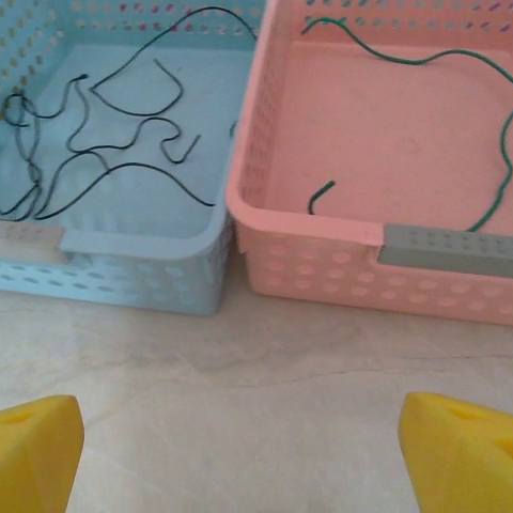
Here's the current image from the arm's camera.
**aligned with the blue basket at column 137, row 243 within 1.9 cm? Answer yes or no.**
No.

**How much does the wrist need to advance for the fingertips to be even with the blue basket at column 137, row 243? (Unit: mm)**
85 mm.

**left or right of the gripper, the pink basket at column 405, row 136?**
Right.

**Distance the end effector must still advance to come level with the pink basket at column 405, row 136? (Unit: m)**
0.249 m.

